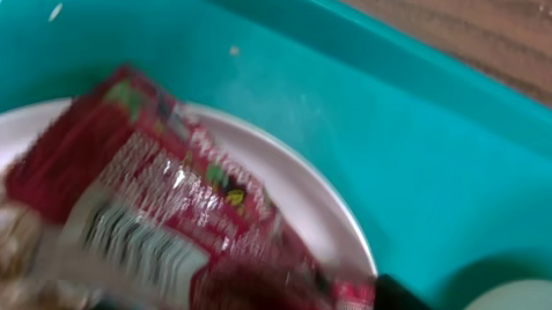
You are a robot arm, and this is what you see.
More than 5 centimeters between the camera and the red wrapper at <185, 224>? (yes/no)
Yes.
Find the real distance, not the image one, between the spot at pixel <259, 140> and the red wrapper at <185, 224>.
About 5.2 centimeters, straight-line.
Under 9.8 centimeters from the camera, the spot at pixel <259, 140>? (yes/no)
No.
What depth would a depth sensor at the camera report for the spot at pixel <485, 283>?
Estimated at 18.4 centimeters.
What depth would a depth sensor at the camera report for the spot at pixel <139, 101>?
Its depth is about 8.3 centimeters.
Distance to the spot at pixel <478, 103> exceeds distance to the spot at pixel <201, 206> by how much?
7.9 centimeters farther.
I need the actual distance from the spot at pixel <201, 206> to the spot at pixel <480, 106>, not the on-screen one.
Straight line: 13.6 centimeters.
How far from the spot at pixel <139, 101> is the spot at pixel <332, 5>?
Best guess: 8.5 centimeters.
